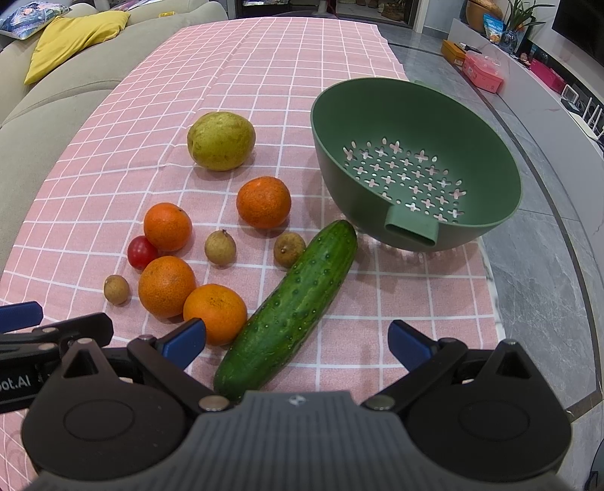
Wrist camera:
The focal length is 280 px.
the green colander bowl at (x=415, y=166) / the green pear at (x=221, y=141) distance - 0.209 m
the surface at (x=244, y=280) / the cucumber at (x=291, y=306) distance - 0.062 m
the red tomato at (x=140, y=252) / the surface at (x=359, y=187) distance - 0.178 m
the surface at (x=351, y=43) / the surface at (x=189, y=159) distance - 0.490 m
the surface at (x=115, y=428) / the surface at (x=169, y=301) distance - 0.149 m
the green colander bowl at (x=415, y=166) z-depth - 0.289 m
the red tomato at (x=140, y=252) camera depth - 0.210 m
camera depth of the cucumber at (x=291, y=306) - 0.177 m
